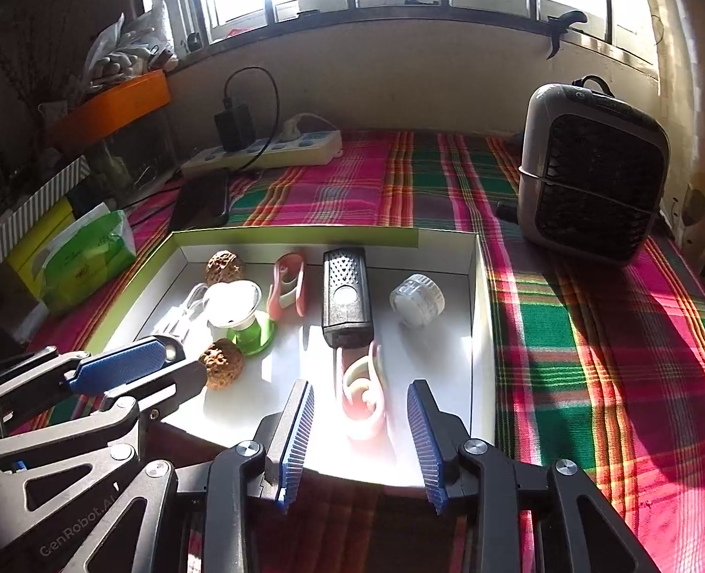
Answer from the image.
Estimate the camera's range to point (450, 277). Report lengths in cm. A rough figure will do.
Approximately 20 centimetres.
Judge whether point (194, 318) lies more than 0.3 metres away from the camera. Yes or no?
No.
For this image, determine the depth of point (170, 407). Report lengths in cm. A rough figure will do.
Approximately 10 centimetres.
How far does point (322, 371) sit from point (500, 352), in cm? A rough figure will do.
Approximately 10 centimetres.
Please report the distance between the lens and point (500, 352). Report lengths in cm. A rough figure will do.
Approximately 16 centimetres.
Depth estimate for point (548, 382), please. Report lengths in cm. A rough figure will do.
Approximately 14 centimetres.
